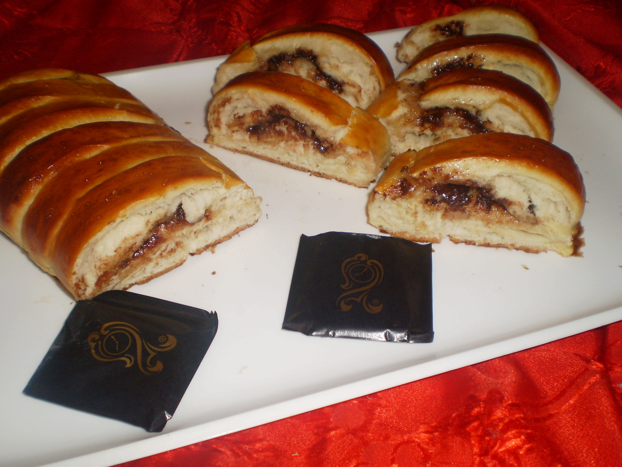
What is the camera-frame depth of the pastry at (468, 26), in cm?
37.8
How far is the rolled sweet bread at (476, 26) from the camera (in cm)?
37.8
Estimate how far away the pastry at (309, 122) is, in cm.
30.9
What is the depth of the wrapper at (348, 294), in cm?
25.7
